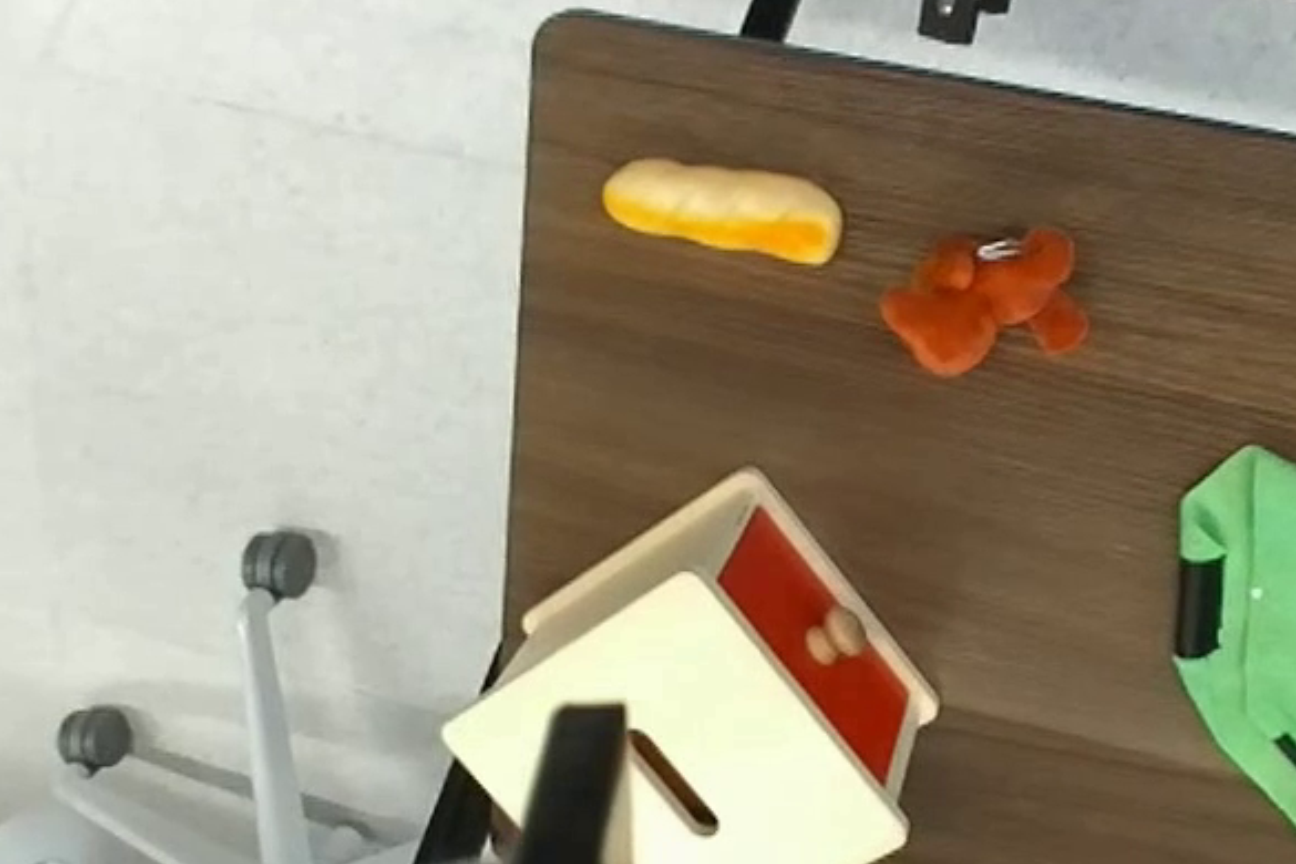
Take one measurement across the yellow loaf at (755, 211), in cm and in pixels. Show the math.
True size ≈ 10.4 cm
Endpoints: (606, 183), (839, 227)
Apparent size = √((839 − 606)² + (227 − 183)²) = 237 px
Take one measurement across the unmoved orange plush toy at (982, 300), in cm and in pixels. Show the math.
True size ≈ 7.3 cm
Endpoints: (882, 318), (1064, 286)
Apparent size = √((1064 − 882)² + (318 − 286)²) = 185 px
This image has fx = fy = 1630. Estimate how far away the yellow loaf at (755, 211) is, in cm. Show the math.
Depth = focal length × true size ÷ apparent size = 1630 × 10.4 ÷ 237 = 71.5 cm
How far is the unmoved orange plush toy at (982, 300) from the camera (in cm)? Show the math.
Depth = focal length × true size ÷ apparent size = 1630 × 7.3 ÷ 185 = 64.3 cm
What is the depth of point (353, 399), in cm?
167.0
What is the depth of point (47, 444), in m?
1.796
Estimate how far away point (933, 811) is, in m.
0.805
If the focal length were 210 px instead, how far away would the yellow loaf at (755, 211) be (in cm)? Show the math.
Depth = focal length × true size ÷ apparent size = 210 × 10.4 ÷ 237 = 9.2 cm
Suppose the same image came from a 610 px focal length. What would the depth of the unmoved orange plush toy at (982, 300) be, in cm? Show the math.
Depth = focal length × true size ÷ apparent size = 610 × 7.3 ÷ 185 = 24.1 cm
